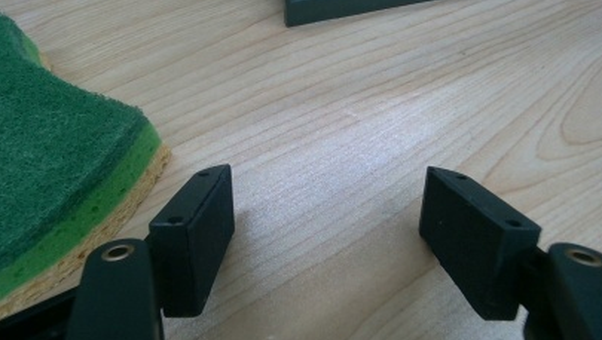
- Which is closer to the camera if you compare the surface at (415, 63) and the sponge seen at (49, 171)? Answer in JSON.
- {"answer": "sponge seen at (49, 171)"}
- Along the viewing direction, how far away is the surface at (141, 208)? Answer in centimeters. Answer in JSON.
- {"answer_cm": 11.1}
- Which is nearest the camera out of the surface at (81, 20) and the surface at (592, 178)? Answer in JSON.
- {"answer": "surface at (592, 178)"}
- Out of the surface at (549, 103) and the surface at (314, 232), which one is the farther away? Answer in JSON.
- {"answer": "surface at (549, 103)"}
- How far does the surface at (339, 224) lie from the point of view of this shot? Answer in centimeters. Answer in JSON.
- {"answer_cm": 11.0}
